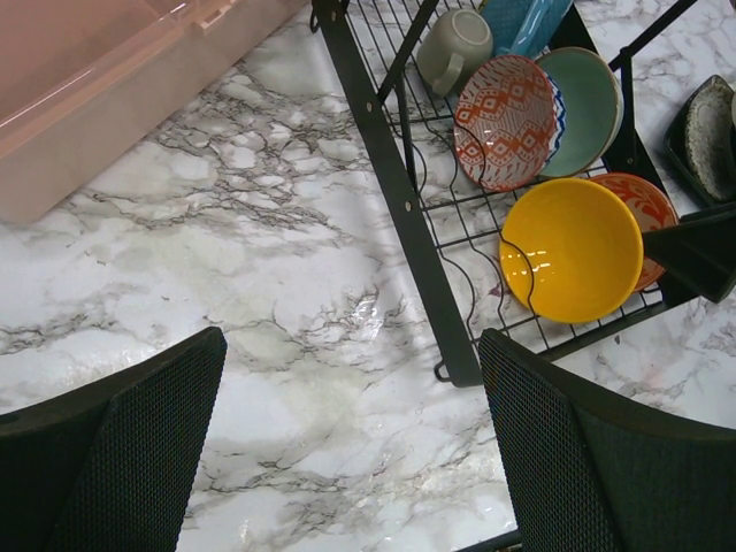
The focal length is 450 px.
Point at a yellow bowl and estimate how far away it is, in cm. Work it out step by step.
Pixel: (576, 232)
Opposite edges: (571, 178), (571, 322)
Size in pixels = 322 - 178 = 144 px
Actual size ~ 12.4 cm
Depth = focal length * actual size / size in pixels = 450 * 12.4 / 144 = 38.8 cm
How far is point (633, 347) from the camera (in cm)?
47.6
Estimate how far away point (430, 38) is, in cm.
42.9
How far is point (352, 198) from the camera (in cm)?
42.0
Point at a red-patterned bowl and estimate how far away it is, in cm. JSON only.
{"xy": [504, 112], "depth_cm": 44.2}
